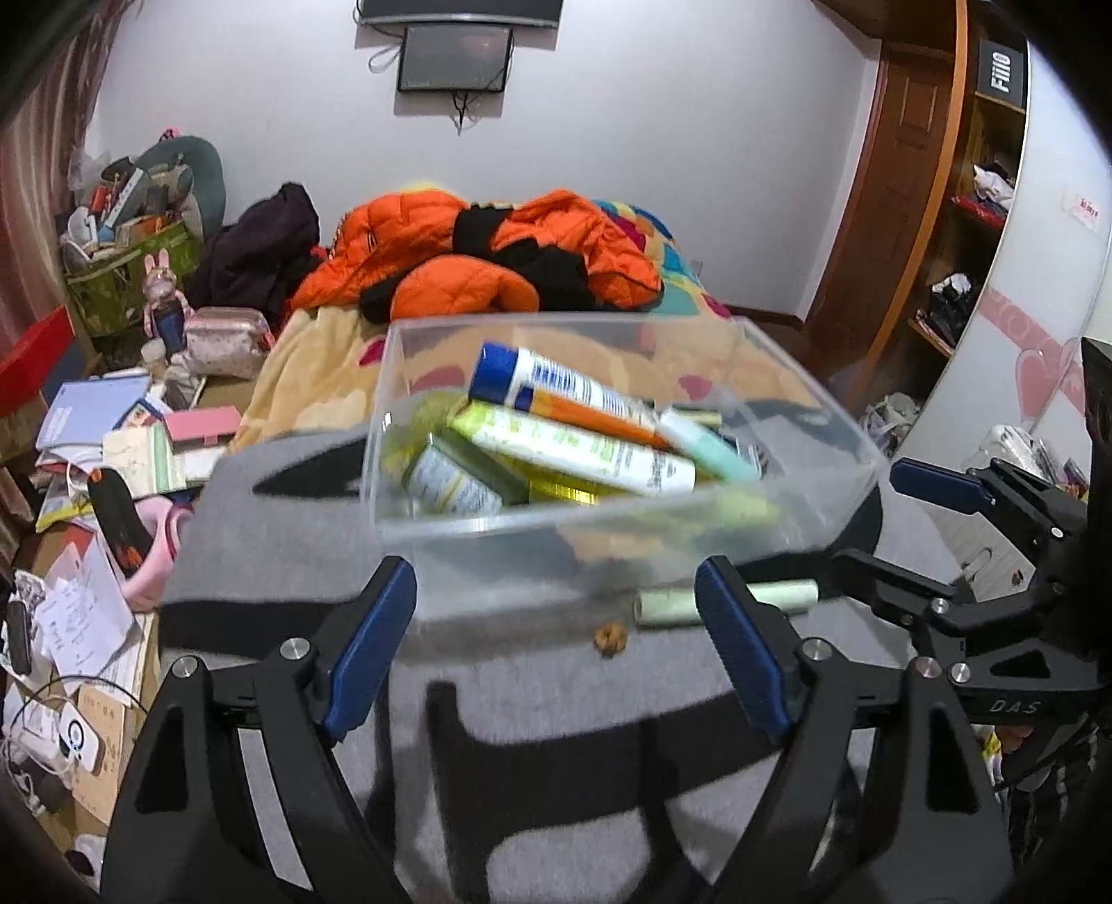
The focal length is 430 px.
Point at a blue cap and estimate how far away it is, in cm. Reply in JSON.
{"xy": [495, 362], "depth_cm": 23.6}
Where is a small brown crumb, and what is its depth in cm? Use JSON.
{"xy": [611, 638], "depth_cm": 17.7}
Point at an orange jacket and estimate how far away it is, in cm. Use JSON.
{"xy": [391, 233], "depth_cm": 65.6}
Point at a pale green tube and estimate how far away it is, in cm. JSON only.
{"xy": [666, 607], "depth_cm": 18.6}
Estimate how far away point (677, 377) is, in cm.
30.7
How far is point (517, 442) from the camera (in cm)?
22.3
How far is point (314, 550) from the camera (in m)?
0.196
